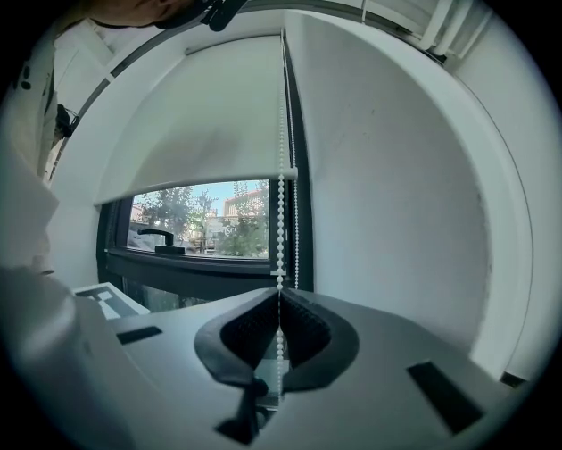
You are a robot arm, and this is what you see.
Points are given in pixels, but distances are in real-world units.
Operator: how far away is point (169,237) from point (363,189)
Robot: 47.2 cm
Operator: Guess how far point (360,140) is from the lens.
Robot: 6.9 cm
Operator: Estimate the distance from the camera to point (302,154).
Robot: 25.8 cm
